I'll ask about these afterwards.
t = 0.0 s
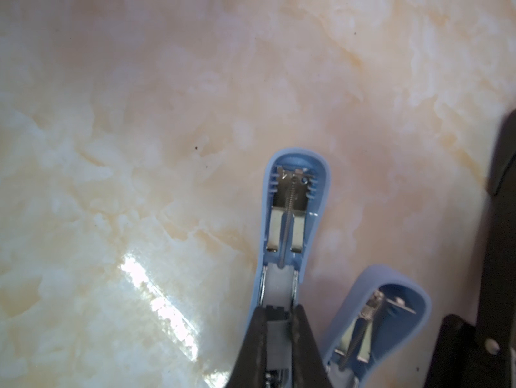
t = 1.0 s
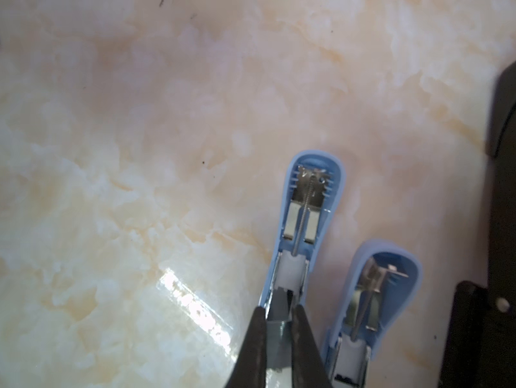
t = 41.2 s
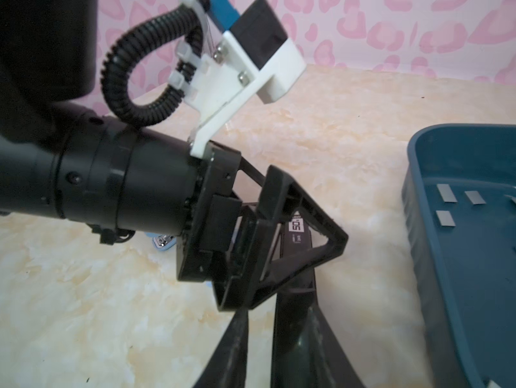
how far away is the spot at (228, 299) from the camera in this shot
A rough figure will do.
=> 100 mm
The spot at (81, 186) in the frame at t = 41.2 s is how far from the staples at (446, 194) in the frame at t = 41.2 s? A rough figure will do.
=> 308 mm
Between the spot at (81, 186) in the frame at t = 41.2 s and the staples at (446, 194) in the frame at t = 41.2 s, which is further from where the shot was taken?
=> the staples at (446, 194) in the frame at t = 41.2 s
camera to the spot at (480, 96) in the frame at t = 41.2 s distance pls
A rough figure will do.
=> 338 mm
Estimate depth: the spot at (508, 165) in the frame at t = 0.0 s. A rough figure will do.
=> 118 mm
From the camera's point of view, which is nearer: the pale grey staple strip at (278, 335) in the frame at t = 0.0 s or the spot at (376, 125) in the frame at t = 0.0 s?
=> the pale grey staple strip at (278, 335) in the frame at t = 0.0 s
